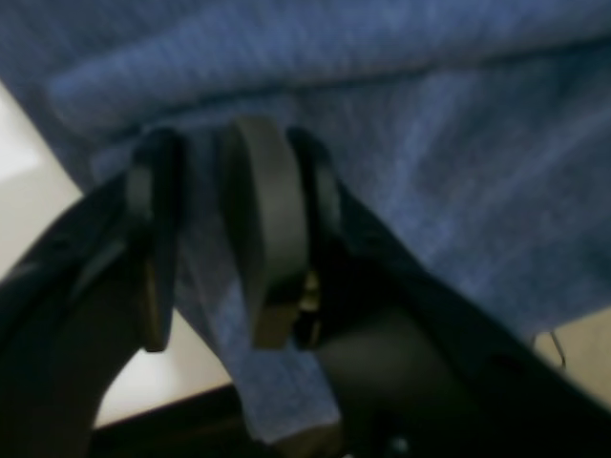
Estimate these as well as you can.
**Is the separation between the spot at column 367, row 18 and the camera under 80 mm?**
no

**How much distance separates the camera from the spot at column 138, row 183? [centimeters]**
8.6 cm

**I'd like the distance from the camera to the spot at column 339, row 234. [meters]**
0.088 m

